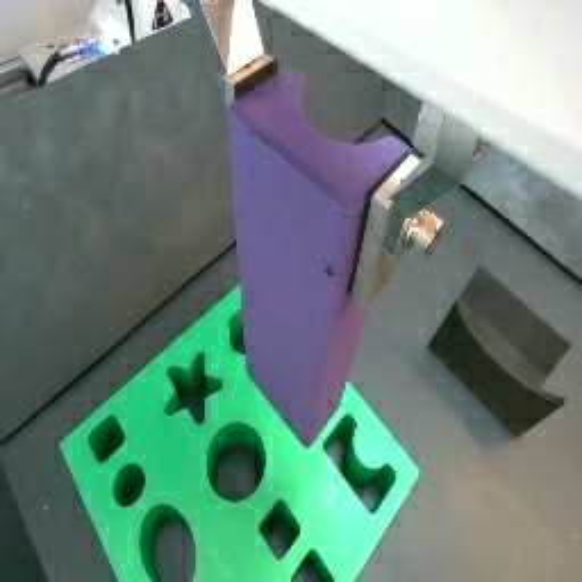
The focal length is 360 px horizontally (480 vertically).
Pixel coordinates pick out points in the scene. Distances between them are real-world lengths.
point 119,203 → point 89,430 length: 182 millimetres
depth reading for the green board seen at 103,444: 333 millimetres
deeper of point 330,144 and point 46,203: point 46,203
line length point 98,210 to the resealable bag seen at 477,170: can't see any resealable bag
